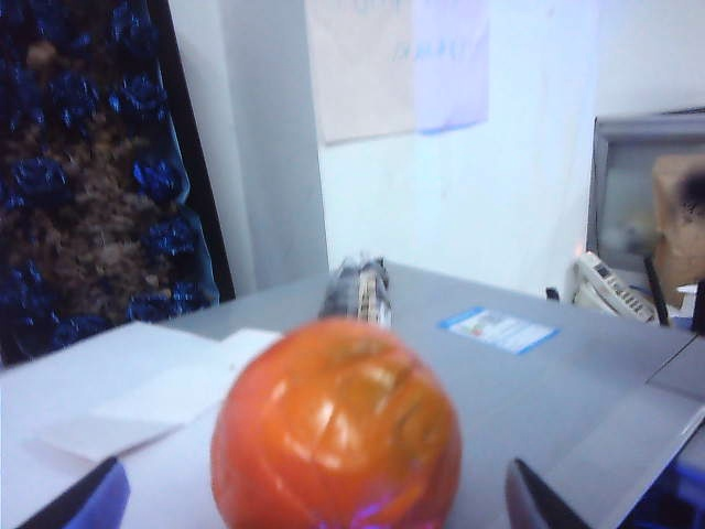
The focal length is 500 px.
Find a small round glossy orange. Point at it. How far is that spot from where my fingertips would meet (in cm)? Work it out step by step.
Where the fingertips would meet: at (313, 466), depth ≈ 9.5 cm
Small round glossy orange: at (336, 435), depth ≈ 12.5 cm
Ahead = object depth − fingertip depth = 12.5 − 9.5 = 3.0 cm
Right of the fingertips ≈ 0.3 cm
Down from the fingertips ≈ 0.5 cm
Total distance = √(ahead² + right² + down²) = √(3.0² + 0.3² + 0.5²) = 3.1 cm
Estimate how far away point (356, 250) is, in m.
0.60
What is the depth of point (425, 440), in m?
0.13
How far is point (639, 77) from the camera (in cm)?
125.2
